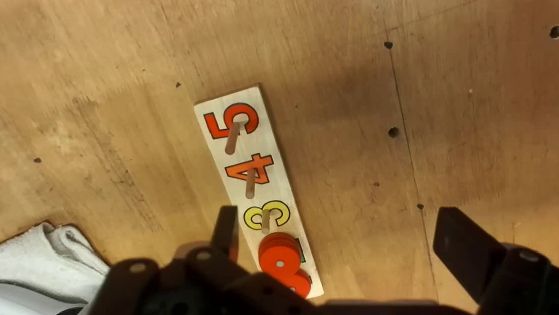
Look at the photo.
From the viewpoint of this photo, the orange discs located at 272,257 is 31.7 centimeters away.
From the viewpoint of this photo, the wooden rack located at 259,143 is 30.1 centimeters away.
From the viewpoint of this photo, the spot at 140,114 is 29.7 centimeters away.
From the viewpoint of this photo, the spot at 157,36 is 27.4 centimeters away.
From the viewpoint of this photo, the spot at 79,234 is 33.6 centimeters away.
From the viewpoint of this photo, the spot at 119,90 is 28.9 centimeters away.
